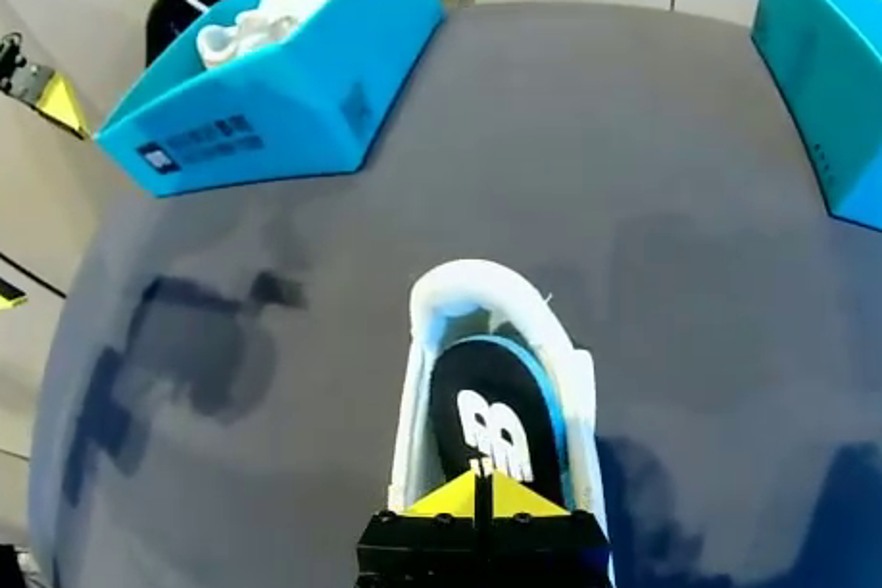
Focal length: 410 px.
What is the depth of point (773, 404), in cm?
20.1
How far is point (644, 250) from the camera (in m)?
0.252
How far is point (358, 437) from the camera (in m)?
0.239
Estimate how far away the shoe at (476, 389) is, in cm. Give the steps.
True size ≈ 7.1 cm
Endpoints: (404, 382), (595, 403)
Apparent size = √((595 - 404)² + (403 - 382)²) = 192 px
Distance = focal length · true size / apparent size = 410 · 7.1 / 192 = 15.2 cm
